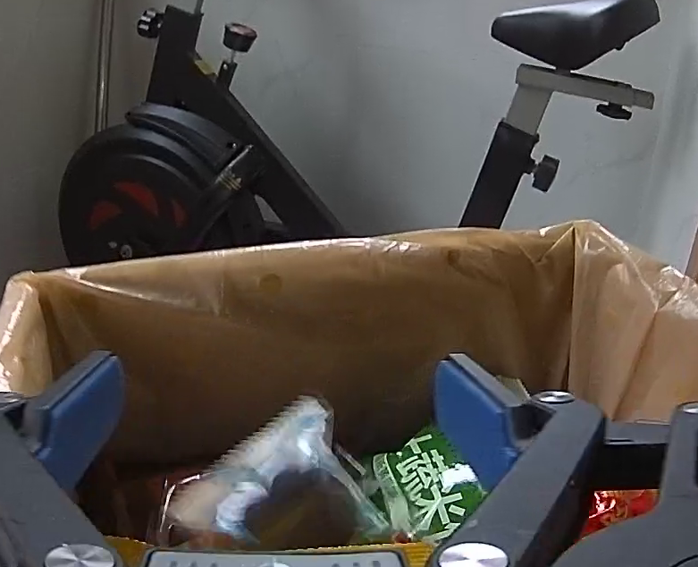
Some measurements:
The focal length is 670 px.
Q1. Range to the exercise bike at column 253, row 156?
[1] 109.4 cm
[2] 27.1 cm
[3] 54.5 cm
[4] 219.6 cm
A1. 1

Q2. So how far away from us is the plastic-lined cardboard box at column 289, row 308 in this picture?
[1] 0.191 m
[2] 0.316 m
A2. 2

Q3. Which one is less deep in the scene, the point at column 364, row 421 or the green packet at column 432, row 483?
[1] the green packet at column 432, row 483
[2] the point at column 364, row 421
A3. 1

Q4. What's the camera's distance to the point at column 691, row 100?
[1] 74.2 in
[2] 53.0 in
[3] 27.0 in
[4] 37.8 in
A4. 4

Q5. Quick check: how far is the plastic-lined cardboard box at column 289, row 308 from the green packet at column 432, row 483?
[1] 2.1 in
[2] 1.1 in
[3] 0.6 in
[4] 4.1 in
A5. 4

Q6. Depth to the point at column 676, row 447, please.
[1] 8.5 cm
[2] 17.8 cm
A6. 1

